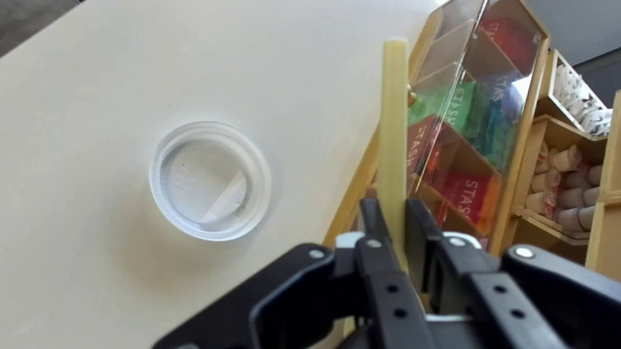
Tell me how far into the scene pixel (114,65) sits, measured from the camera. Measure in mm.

About 302 mm.

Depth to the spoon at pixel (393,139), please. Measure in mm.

Around 177 mm.

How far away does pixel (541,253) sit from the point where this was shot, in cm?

Around 12.0 cm.

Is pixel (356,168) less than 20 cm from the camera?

no

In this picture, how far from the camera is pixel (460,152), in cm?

36.7 cm.

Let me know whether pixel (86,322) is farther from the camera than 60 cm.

no

